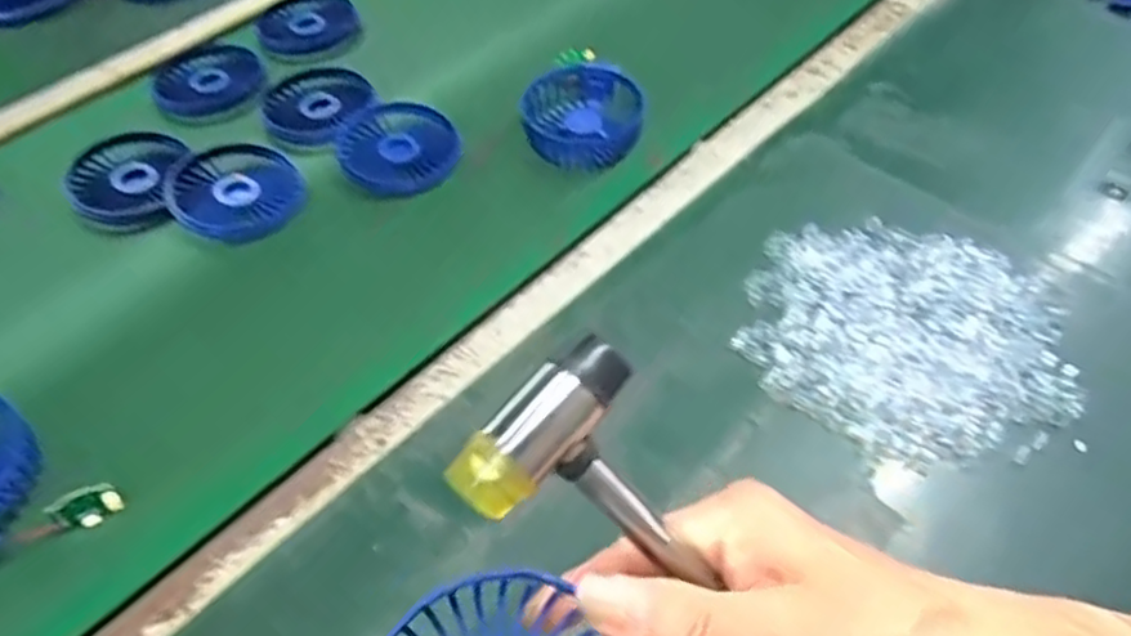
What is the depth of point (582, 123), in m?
0.59
